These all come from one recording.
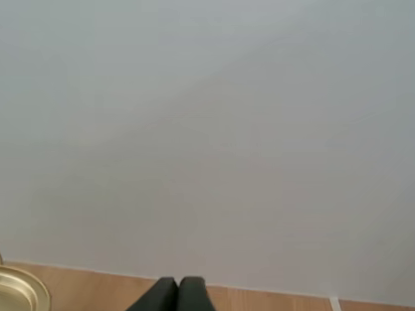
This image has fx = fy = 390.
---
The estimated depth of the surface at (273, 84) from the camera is 45.0 cm.
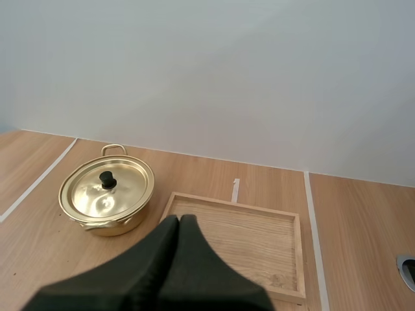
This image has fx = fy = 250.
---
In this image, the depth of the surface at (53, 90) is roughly 60.2 cm.
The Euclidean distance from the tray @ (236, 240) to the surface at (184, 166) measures 23.6 cm.
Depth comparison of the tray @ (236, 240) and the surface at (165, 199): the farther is the surface at (165, 199).
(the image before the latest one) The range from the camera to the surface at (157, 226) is 51.6 cm.
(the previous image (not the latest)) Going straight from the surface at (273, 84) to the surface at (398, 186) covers 20.2 cm.
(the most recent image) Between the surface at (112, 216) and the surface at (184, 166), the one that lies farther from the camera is the surface at (184, 166).
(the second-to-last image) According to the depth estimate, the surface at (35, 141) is 50.0 cm from the camera.
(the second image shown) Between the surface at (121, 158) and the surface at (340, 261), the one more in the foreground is the surface at (340, 261).
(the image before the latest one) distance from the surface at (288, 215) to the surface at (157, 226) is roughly 17.5 cm
